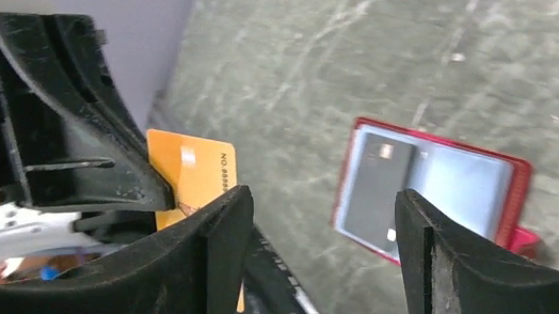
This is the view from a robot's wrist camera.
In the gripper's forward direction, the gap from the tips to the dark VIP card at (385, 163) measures 4.7 inches.
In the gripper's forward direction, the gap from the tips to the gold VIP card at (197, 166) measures 1.2 inches.
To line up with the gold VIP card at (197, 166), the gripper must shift left.
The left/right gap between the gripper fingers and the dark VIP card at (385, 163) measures 1.5 inches right.
